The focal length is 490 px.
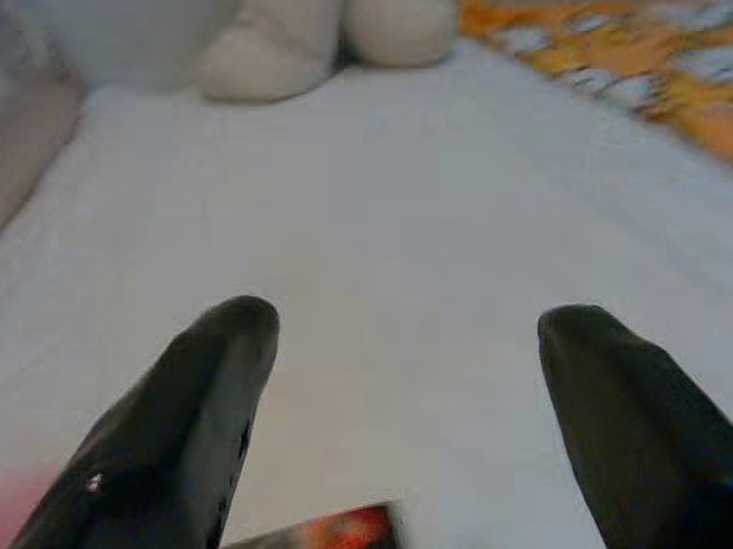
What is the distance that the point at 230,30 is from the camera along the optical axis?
828mm

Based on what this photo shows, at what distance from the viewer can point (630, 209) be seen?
458mm

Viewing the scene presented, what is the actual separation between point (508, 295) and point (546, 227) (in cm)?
10.8

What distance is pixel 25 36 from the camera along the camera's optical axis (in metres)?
0.815

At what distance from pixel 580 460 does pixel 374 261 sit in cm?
35.0

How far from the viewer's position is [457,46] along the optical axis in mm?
936

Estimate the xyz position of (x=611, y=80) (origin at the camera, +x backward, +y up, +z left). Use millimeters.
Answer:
(-721, 292, -367)

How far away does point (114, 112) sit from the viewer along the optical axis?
33.92 inches

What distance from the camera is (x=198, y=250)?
1.555 ft

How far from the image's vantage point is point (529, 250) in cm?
42.2

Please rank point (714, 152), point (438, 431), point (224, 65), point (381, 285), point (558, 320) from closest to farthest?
point (558, 320)
point (438, 431)
point (381, 285)
point (714, 152)
point (224, 65)

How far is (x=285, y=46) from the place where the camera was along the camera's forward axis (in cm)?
82.3

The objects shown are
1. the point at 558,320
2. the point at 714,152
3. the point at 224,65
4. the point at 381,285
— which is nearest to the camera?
the point at 558,320

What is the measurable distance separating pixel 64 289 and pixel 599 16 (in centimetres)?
107.0

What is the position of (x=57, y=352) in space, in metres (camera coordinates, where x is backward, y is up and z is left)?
(-0.379, -0.062, 0.244)

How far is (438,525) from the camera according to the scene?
245 mm

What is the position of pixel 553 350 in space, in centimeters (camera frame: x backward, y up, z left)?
(-9.7, -1.5, -3.8)

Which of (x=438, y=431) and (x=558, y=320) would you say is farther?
(x=438, y=431)

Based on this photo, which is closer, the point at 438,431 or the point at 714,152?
the point at 438,431

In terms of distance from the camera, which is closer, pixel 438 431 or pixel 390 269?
pixel 438 431

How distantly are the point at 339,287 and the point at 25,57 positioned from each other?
77.1 centimetres

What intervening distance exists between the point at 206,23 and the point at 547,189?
0.740 metres

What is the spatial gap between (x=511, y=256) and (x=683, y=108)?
0.378m
